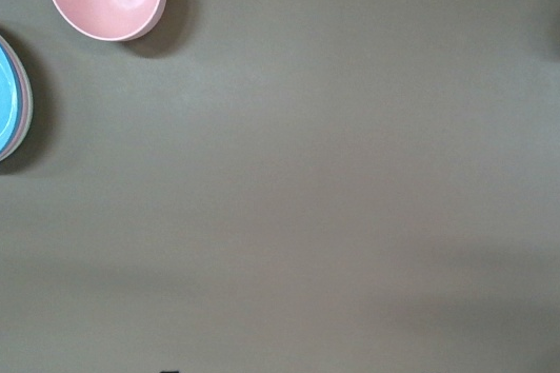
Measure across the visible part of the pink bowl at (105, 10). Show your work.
Physical size ~ 12.4 cm
Opposite edges: (59, 11), (162, 11)
Size in the image = 162 - 59 = 103 px
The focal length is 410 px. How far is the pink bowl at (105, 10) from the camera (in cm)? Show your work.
Distance from the camera = focal length * physical size / size in the image = 410 * 12.4 / 103 = 49.4 cm
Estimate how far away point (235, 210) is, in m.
0.564
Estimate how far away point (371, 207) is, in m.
0.556
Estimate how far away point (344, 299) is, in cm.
58.8
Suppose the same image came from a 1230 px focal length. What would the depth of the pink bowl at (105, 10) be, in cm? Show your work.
Distance from the camera = focal length * physical size / size in the image = 1230 * 12.4 / 103 = 148.1 cm
